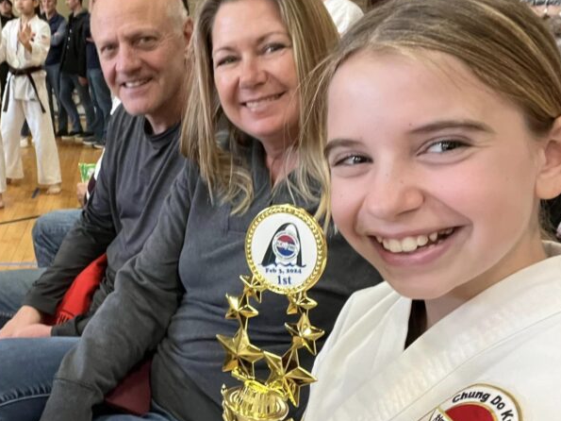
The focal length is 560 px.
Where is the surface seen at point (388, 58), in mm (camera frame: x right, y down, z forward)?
(114, -160, 600)

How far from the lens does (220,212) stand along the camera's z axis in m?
1.13

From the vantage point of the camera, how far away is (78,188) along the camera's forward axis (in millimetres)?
2195

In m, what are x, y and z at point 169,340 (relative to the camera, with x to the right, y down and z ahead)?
(-0.24, 0.28, 1.19)

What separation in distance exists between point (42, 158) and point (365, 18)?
4.29m

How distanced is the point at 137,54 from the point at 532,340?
131 centimetres

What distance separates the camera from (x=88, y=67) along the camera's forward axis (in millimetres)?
6580

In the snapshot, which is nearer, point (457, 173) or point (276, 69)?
point (457, 173)

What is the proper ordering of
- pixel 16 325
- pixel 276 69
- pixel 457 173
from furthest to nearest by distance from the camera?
pixel 16 325 → pixel 276 69 → pixel 457 173

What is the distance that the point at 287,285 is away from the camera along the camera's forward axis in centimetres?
77

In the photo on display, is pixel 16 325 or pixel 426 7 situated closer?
pixel 426 7

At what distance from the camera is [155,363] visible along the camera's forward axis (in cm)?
119

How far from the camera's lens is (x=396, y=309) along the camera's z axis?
0.81 m

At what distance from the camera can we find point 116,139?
5.42 ft

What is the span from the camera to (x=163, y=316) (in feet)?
3.98

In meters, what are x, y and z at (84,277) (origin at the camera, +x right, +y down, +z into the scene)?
(-0.55, 0.19, 1.56)

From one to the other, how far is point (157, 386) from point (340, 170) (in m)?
0.73

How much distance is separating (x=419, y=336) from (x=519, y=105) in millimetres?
343

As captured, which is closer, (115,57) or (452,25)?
(452,25)

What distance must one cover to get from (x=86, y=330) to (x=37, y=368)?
0.39 ft

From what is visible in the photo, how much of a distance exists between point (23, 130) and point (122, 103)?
18.2ft

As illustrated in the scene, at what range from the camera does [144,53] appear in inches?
61.6

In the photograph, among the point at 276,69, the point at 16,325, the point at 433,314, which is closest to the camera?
the point at 433,314
